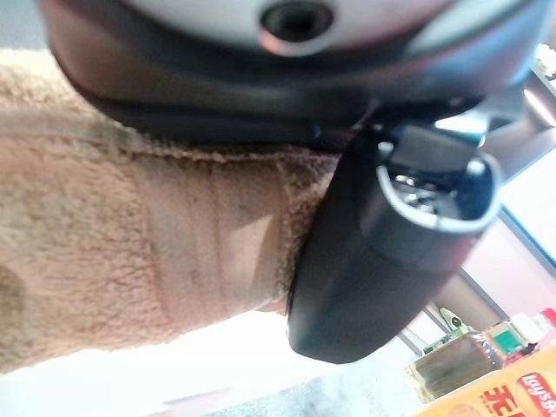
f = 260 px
[request] What's the camera's distance to the point at (381, 342) in millimeters?
[reply] 74
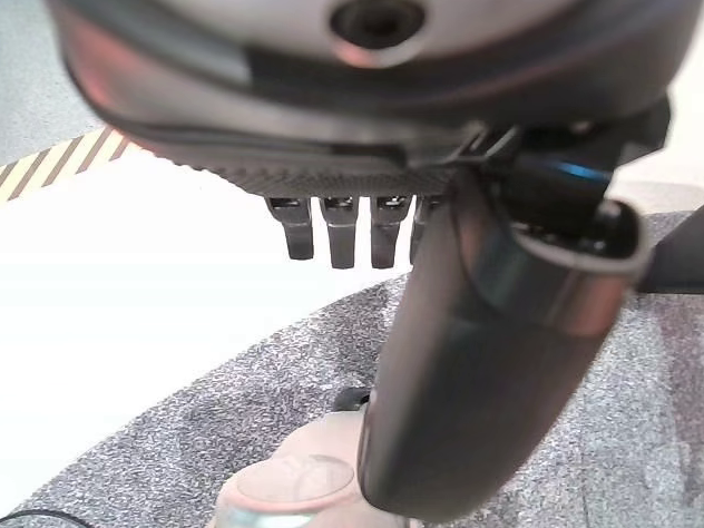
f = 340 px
[request] What's the camera's distance to the point at (166, 469) in millimeters?
[reply] 457
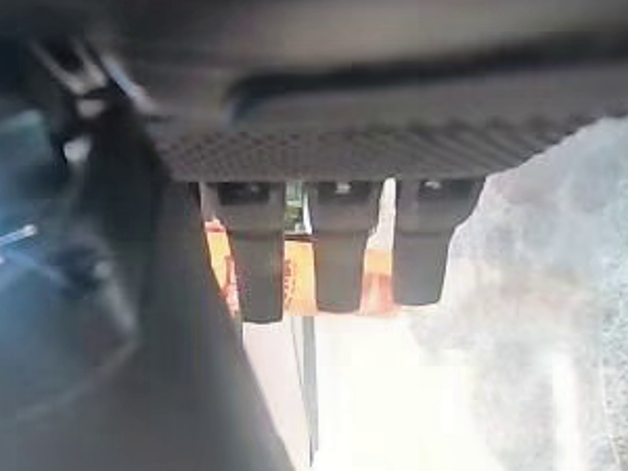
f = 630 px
[request] What's the camera's distance to the point at (423, 132) in millimeters?
[reply] 66
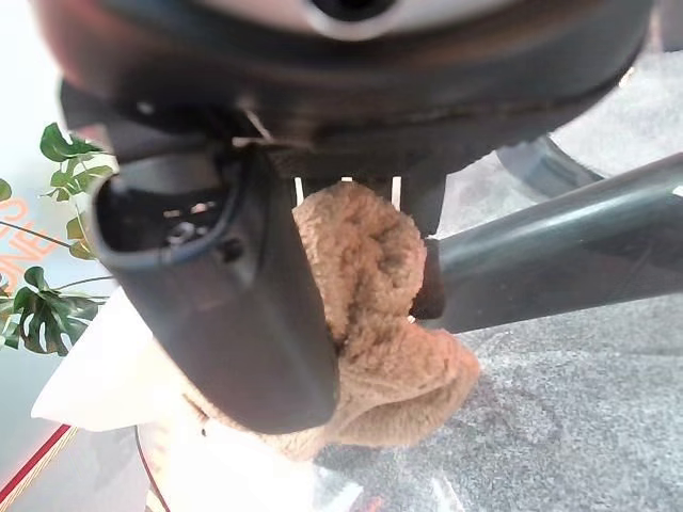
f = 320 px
[request] What's the camera's distance to the point at (33, 277) in millimeters?
[reply] 1016
